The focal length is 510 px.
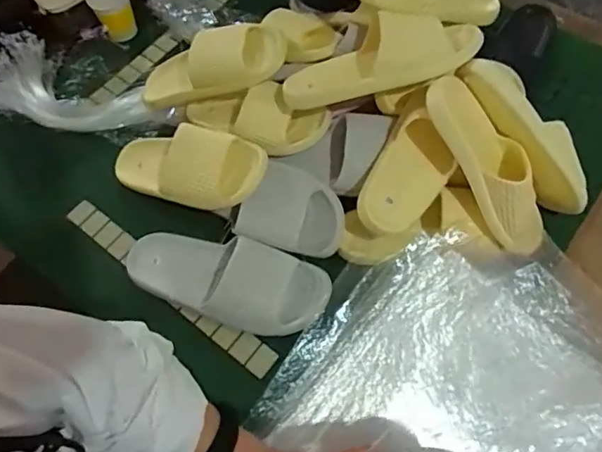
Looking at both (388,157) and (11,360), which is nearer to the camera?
(11,360)

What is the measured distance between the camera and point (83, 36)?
0.859m

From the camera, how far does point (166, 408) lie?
0.408 metres

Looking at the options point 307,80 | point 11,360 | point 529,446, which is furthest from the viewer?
point 307,80

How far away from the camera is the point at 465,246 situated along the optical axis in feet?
2.221

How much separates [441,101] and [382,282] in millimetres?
239

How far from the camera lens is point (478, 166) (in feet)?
2.190

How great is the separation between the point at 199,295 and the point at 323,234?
18.7 cm

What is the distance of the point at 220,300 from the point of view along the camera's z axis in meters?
0.680

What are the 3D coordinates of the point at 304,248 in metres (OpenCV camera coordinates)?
(0.004, 0.030, 0.705)

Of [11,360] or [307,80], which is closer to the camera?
[11,360]

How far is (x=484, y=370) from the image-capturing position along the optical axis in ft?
2.064

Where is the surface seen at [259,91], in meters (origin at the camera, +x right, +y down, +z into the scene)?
(-0.059, -0.191, 0.734)

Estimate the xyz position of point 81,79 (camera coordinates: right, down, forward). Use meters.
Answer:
(-0.364, -0.244, 0.855)

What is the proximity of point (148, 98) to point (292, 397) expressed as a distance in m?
0.498

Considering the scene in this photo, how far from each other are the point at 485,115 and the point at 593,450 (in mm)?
415

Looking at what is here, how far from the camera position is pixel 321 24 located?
0.776 m

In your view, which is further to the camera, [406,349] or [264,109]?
[264,109]

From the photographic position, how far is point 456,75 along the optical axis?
2.094ft

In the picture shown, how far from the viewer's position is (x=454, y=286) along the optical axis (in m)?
0.641

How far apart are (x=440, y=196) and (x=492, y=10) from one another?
28.0 cm

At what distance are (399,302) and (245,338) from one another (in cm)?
20.8

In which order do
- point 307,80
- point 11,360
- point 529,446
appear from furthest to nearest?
point 307,80 → point 529,446 → point 11,360
